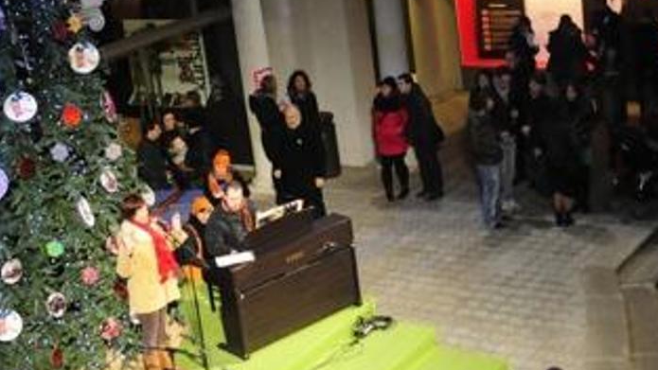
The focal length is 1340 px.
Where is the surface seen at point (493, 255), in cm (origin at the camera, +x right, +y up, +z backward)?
(183, -78, -1485)

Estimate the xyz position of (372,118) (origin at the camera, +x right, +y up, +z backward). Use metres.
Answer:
(0.56, 0.85, -17.09)

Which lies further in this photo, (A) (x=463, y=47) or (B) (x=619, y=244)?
(A) (x=463, y=47)

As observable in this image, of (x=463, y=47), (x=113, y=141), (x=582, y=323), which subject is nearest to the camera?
(x=113, y=141)

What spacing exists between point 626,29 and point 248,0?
16.3 ft

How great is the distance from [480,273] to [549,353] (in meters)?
2.08

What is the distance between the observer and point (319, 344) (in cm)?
1138

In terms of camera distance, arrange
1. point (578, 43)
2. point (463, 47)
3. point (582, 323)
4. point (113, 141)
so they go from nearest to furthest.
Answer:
point (113, 141) < point (582, 323) < point (578, 43) < point (463, 47)

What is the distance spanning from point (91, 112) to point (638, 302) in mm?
6244

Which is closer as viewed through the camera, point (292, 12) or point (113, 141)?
point (113, 141)

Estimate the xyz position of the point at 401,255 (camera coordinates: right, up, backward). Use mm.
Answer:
(825, -804, -15170)

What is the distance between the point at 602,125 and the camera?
15185 millimetres

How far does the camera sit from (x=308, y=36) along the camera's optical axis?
18.3m

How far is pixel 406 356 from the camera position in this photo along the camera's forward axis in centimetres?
1154

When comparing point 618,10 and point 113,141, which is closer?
point 113,141

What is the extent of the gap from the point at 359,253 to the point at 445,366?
3.84m

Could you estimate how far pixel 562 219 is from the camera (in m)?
15.4

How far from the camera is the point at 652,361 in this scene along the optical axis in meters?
12.4

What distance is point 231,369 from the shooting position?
11.1 metres

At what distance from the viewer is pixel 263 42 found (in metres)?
17.2

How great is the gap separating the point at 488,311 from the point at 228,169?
10.2ft

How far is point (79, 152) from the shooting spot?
404 inches

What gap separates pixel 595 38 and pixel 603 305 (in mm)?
5637
